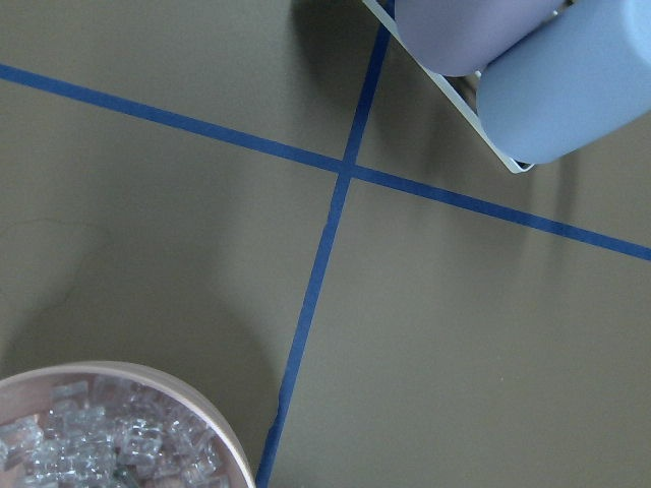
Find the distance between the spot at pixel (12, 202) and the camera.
13.1 in
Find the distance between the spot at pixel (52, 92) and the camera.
13.0 in
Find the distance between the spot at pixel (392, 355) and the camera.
14.2 in
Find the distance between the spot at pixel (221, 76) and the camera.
13.4 in
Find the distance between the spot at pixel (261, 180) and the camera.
13.6 in
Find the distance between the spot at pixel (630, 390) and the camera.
15.0 in
